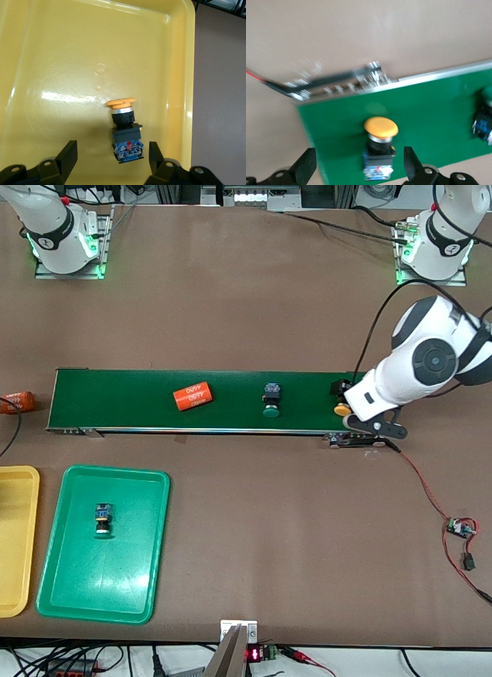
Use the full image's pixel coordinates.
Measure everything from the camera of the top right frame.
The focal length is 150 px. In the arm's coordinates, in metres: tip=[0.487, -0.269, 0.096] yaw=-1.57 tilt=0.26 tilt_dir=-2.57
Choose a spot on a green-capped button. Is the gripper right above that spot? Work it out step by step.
Green-capped button: pixel (483, 119)
Going straight down, the gripper lands at: (358, 132)
Error right in the picture ≈ 0.180 m
Error up in the picture ≈ 0.006 m
Picture right, in the arm's axes = (cos(yaw), sin(yaw)) = (cos(-1.57), sin(-1.57)) = (0.001, -1.000)
Picture up, in the arm's axes = (-sin(yaw), cos(yaw)) = (1.000, 0.001)
Move = error right · picture right + error up · picture up = 0.180 · (0.001, -1.000) + 0.006 · (1.000, 0.001) = (0.006, -0.180) m
New position = tip + move = (0.487, -0.269) + (0.006, -0.180) = (0.493, -0.449) m
Length of the move = √(0.006² + (-0.180)²) = 0.180 m
Lined up (within 0.02 m)? 0.180 ≥ 0.02, so no
